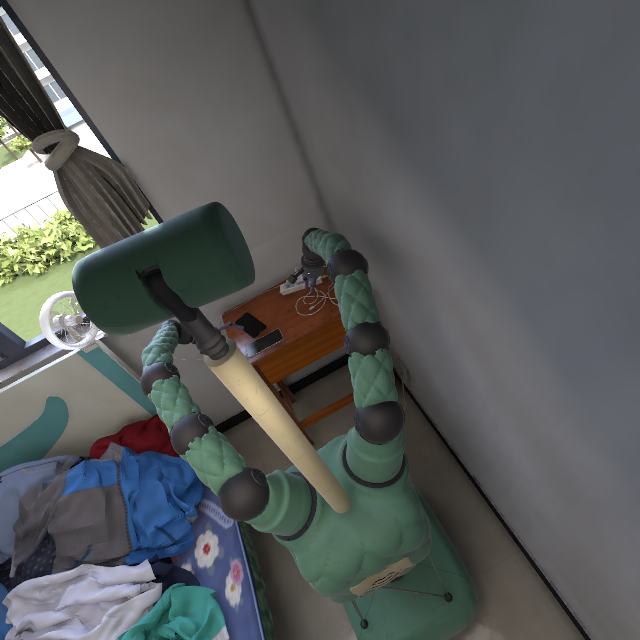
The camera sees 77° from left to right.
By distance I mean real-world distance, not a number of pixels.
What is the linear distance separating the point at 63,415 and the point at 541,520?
1.85 m

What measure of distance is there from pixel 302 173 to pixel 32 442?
65.37 inches

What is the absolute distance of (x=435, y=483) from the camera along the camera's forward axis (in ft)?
5.71

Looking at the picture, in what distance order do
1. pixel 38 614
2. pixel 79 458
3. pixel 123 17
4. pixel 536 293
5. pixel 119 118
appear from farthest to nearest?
pixel 79 458, pixel 38 614, pixel 119 118, pixel 123 17, pixel 536 293

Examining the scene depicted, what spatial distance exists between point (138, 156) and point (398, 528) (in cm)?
138.1

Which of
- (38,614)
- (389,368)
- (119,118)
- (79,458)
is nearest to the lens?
(389,368)

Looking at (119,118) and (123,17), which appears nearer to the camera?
(123,17)

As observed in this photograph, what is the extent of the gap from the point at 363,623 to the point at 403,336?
38.62 inches

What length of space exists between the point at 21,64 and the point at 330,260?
102.0 cm

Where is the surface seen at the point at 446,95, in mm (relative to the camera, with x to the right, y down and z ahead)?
(174, -308, 547)

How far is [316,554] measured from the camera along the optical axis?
951 mm

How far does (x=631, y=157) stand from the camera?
350 millimetres

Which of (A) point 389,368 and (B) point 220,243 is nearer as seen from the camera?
(B) point 220,243

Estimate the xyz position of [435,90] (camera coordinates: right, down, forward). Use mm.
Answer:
(164, -325, 565)

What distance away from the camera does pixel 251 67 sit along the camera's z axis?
4.321ft

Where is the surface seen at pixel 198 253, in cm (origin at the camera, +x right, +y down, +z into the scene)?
(-14.0, -7.7, 46.0)

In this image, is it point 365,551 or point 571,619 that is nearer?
point 365,551

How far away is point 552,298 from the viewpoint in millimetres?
556

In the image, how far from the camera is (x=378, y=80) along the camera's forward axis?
2.309 feet

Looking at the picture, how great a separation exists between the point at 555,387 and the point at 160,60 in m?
1.38

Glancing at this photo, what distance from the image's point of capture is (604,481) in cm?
67.7

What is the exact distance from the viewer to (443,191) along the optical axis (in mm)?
688

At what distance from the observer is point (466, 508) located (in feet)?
5.37
